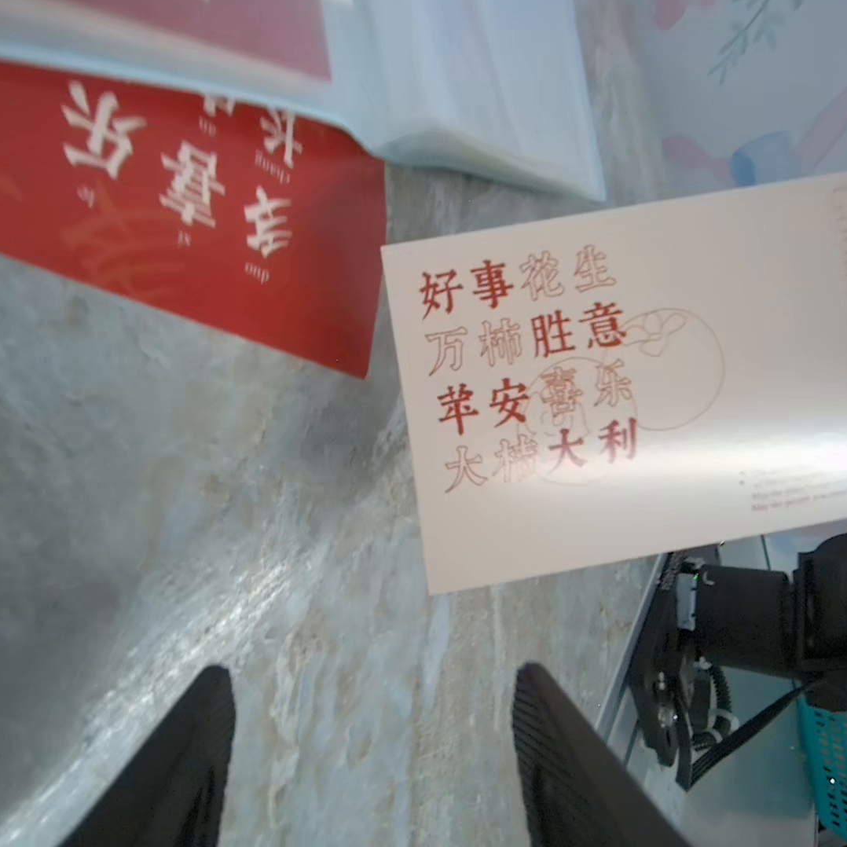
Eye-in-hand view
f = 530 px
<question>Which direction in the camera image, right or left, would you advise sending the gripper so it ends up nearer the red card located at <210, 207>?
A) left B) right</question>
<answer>A</answer>
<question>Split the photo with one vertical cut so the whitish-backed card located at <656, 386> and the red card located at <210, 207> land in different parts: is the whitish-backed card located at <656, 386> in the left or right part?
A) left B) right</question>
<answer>B</answer>
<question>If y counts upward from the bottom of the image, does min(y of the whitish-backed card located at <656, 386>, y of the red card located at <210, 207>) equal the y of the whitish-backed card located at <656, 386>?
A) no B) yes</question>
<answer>B</answer>
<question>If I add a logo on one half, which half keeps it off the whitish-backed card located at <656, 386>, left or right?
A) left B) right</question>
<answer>A</answer>
